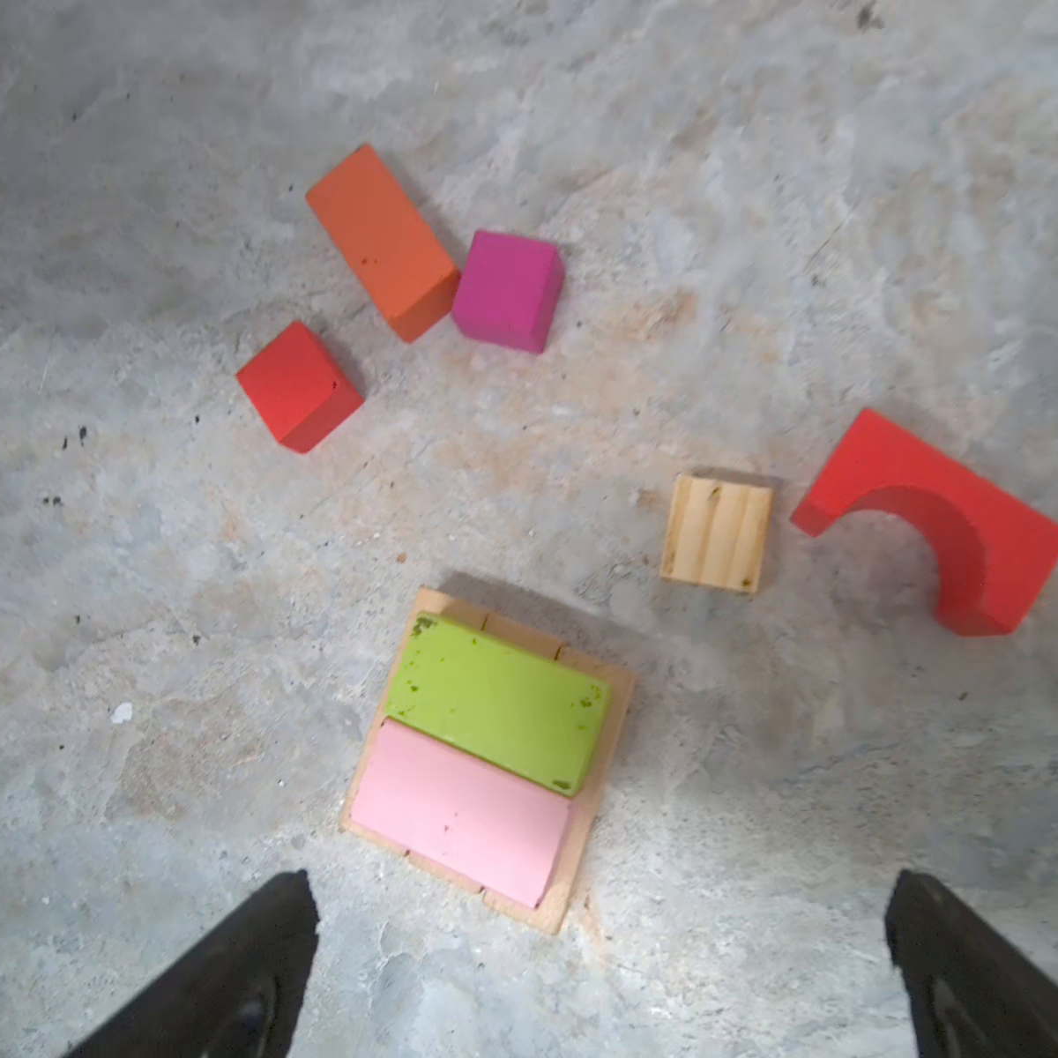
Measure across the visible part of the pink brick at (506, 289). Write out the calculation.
Actual span ≈ 3.3 cm
Edge pixels: (462, 277), (555, 303)
Apparent span = sqrt((555 - 462)^2 + (303 - 277)^2) = 97 px
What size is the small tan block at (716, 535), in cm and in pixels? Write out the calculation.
Actual span ≈ 3.0 cm
Edge pixels: (708, 585), (725, 482)
Apparent span = sqrt((725 - 708)^2 + (585 - 482)^2) = 104 px
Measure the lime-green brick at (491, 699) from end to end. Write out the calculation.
Actual span ≈ 6.0 cm
Edge pixels: (402, 662), (595, 743)
Apparent span = sqrt((595 - 402)^2 + (743 - 662)^2) = 209 px
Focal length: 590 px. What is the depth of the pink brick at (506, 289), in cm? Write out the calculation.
Distance from the camera = focal length * actual span / apparent span = 590 * 3.3 / 97 = 20.1 cm
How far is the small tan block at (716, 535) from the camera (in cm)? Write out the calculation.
Distance from the camera = focal length * actual span / apparent span = 590 * 3.0 / 104 = 17.0 cm
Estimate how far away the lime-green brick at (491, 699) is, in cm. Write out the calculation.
Distance from the camera = focal length * actual span / apparent span = 590 * 6.0 / 209 = 16.9 cm
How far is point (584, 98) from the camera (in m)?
0.22
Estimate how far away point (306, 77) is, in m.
0.24
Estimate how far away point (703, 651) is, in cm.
19.0
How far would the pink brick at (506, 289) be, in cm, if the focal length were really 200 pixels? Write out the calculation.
Distance from the camera = focal length * actual span / apparent span = 200 * 3.3 / 97 = 6.8 cm
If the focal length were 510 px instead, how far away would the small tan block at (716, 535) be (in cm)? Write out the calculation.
Distance from the camera = focal length * actual span / apparent span = 510 * 3.0 / 104 = 14.7 cm
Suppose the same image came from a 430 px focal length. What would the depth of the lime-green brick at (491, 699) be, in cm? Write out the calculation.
Distance from the camera = focal length * actual span / apparent span = 430 * 6.0 / 209 = 12.3 cm
